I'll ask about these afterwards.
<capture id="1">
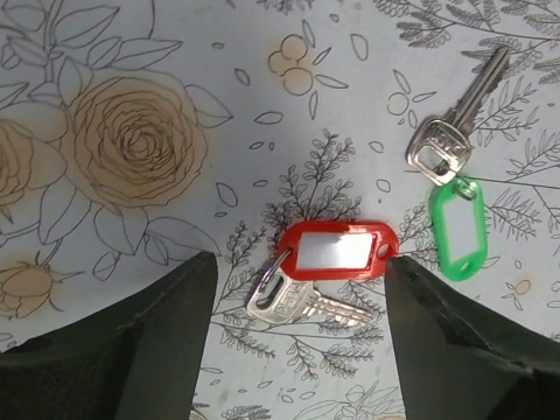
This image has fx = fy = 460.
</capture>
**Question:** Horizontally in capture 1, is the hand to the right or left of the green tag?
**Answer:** Left.

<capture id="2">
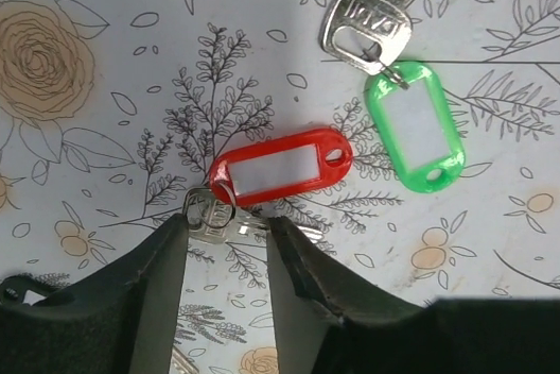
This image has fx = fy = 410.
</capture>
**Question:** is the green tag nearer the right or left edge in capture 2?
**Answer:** Right.

